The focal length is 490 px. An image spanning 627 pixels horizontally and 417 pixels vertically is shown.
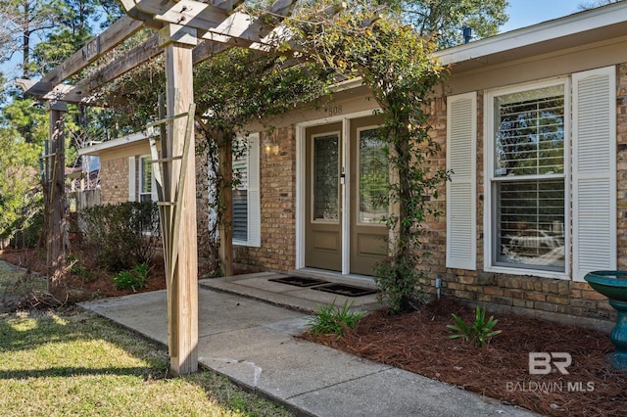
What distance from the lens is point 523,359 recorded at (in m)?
3.53

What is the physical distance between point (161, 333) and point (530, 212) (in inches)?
146

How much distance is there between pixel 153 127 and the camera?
3648 millimetres

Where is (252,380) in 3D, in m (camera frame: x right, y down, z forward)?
(-0.41, 1.15, 3.25)

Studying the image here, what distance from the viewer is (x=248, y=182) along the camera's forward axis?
812 cm

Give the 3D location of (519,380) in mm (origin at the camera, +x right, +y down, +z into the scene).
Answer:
(1340, 1117, 3152)

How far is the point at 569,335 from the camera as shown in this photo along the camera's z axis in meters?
4.09

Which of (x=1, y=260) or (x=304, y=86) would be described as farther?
(x=1, y=260)

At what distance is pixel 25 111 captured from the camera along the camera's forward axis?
66.4ft

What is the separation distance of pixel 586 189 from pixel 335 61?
2507 millimetres

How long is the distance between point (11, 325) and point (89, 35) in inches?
773

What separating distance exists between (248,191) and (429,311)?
4205mm

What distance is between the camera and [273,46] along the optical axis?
4.27 meters

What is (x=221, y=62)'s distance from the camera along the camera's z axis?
5.61 m

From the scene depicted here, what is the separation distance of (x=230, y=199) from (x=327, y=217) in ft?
4.88

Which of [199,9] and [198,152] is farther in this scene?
[198,152]

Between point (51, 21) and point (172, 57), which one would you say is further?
point (51, 21)

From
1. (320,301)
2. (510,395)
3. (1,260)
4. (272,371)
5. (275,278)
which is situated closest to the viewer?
(510,395)

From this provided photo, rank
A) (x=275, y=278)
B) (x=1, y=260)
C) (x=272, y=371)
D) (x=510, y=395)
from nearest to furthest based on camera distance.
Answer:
(x=510, y=395), (x=272, y=371), (x=275, y=278), (x=1, y=260)

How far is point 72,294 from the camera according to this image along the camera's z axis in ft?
20.2

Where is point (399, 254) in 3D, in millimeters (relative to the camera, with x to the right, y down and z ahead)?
(838, 446, 4746)

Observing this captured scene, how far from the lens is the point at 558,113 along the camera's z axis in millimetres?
4543

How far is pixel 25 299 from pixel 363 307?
13.0ft
